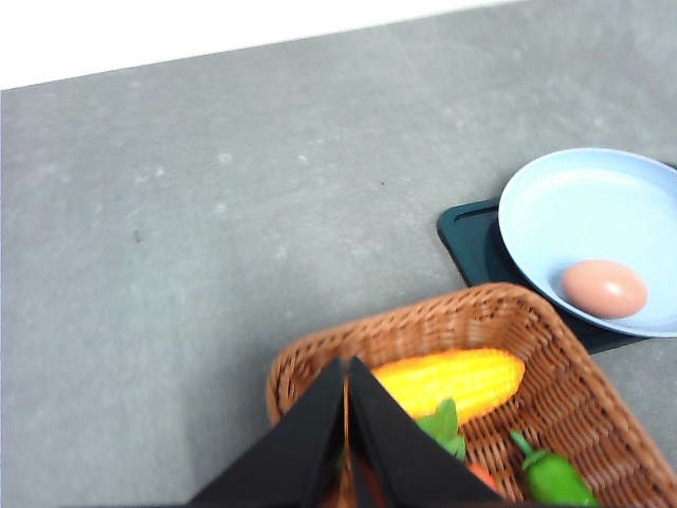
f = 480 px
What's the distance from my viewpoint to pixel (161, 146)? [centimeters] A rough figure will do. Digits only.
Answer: 52
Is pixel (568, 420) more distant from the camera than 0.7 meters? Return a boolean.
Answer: False
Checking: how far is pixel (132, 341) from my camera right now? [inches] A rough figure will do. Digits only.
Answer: 15
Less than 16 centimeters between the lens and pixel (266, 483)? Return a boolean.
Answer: True
